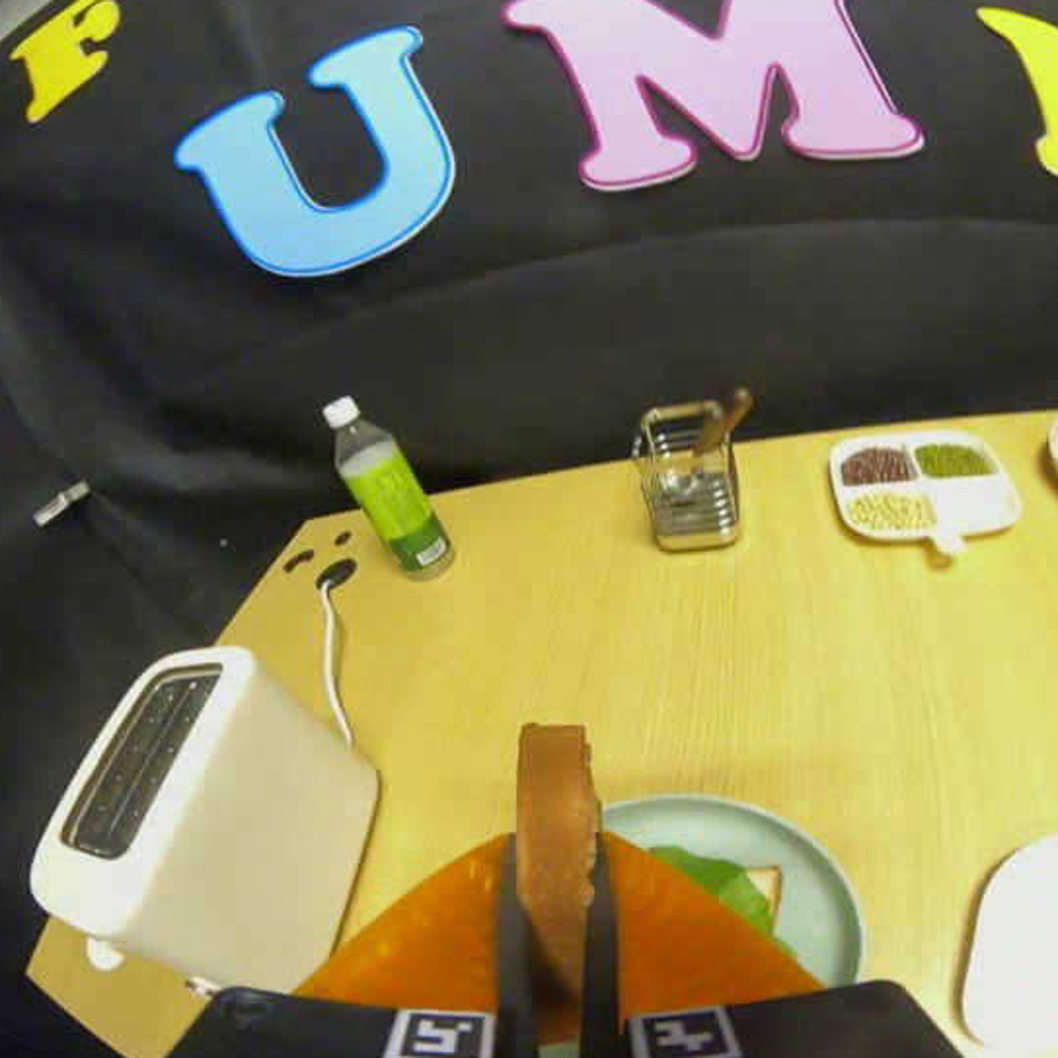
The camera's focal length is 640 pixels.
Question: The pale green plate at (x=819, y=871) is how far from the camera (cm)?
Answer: Roughly 28 cm from the viewpoint.

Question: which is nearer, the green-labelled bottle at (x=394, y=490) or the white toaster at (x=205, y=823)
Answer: The white toaster.

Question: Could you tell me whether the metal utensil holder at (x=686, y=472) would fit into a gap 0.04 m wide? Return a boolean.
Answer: False

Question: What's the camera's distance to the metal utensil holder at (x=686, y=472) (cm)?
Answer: 50 cm, roughly.

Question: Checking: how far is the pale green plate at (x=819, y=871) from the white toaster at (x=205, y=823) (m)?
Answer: Looks like 0.31 m.

